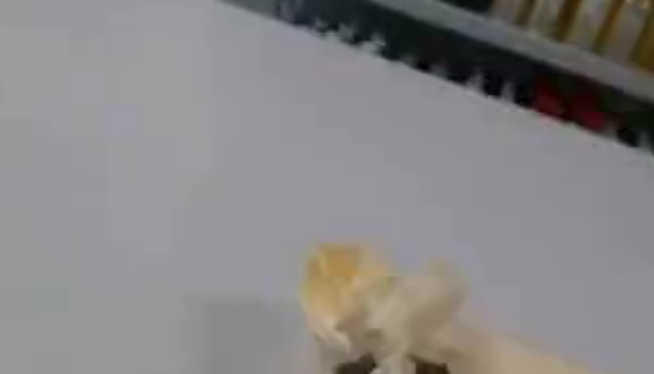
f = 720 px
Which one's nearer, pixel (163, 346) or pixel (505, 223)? Pixel (163, 346).
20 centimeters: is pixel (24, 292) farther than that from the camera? Yes.
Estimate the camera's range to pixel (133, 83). 43.9 centimeters.
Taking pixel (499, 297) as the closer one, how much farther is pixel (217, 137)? 7.2 centimeters.
